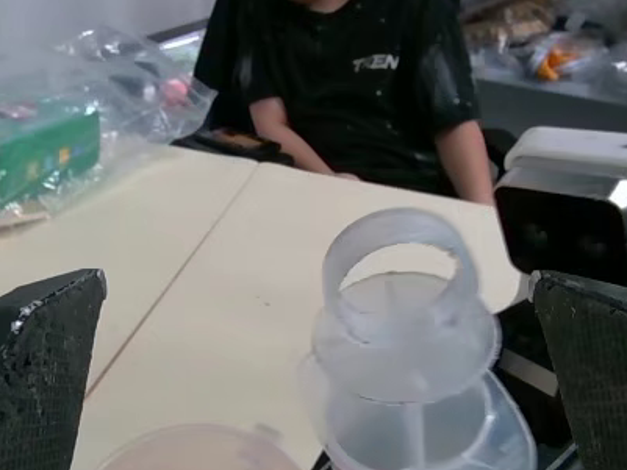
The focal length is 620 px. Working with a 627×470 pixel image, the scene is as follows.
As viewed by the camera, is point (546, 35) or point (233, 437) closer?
point (233, 437)

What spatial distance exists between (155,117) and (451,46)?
2.062 feet

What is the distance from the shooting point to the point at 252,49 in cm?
120.6

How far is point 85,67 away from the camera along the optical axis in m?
0.673

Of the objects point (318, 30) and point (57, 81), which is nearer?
point (57, 81)

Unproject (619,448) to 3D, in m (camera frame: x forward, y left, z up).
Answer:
(0.082, -0.039, -0.028)

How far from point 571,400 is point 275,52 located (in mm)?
1152

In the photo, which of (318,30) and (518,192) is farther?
(318,30)

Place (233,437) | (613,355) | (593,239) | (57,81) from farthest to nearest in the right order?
1. (57,81)
2. (233,437)
3. (593,239)
4. (613,355)

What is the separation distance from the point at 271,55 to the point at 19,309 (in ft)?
3.832

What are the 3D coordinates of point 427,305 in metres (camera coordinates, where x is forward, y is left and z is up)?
(0.129, -0.023, -0.015)

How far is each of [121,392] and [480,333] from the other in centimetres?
32.3

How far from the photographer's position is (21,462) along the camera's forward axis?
68 mm

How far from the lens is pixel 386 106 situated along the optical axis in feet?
3.720

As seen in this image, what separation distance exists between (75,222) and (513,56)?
1271 millimetres

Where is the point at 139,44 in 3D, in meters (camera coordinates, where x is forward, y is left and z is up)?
(0.727, 0.207, 0.227)

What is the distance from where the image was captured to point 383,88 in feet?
3.693

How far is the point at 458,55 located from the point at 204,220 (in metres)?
0.701

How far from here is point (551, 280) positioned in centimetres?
10.2

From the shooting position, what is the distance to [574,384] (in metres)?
0.094

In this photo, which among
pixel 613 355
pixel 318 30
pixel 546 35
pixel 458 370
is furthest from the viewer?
pixel 546 35

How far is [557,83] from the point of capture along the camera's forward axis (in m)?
1.534

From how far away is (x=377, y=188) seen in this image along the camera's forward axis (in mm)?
747
